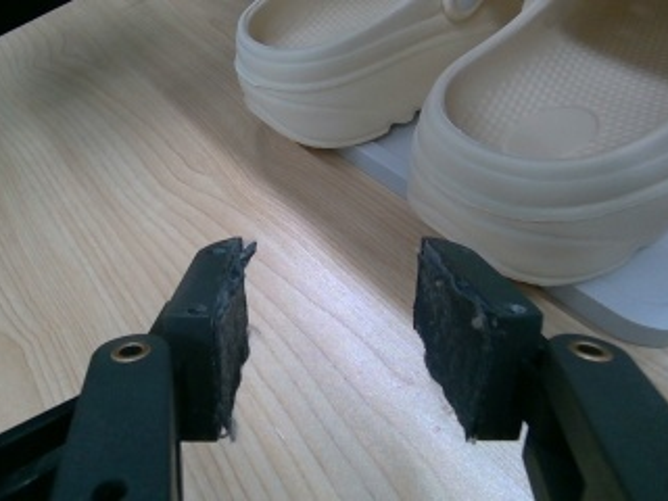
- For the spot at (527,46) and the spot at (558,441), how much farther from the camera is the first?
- 11.1 cm
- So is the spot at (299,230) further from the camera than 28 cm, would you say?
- No
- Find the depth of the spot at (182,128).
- 27.1 cm
